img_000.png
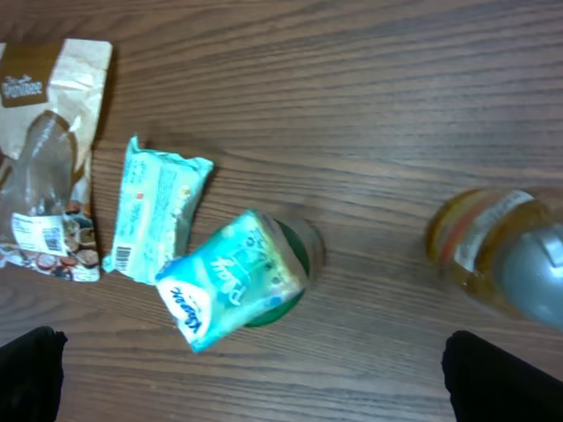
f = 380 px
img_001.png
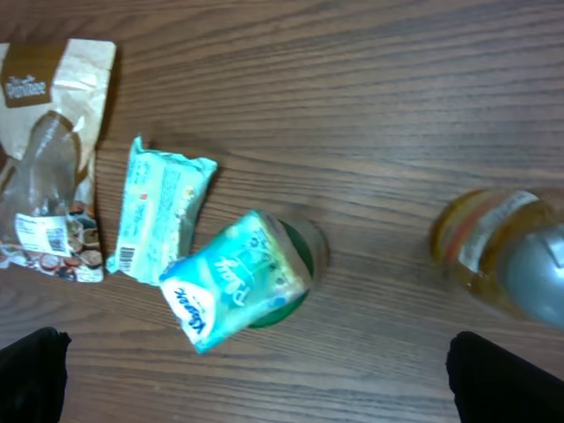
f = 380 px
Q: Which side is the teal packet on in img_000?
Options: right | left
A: left
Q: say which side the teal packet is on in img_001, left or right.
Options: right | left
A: left
